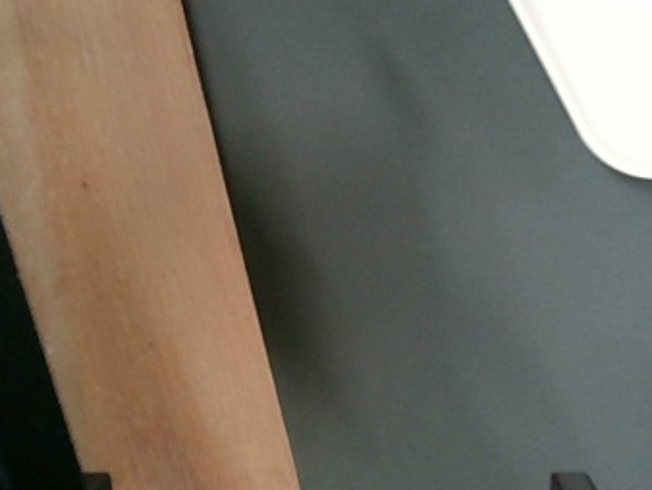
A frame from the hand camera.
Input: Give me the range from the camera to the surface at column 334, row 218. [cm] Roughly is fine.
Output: The camera is 39 cm from the surface at column 334, row 218.
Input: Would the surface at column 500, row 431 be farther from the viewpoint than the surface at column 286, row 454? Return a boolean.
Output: True
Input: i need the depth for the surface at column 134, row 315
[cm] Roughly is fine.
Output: Close to 17 cm.
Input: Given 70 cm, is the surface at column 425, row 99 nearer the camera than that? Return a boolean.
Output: True
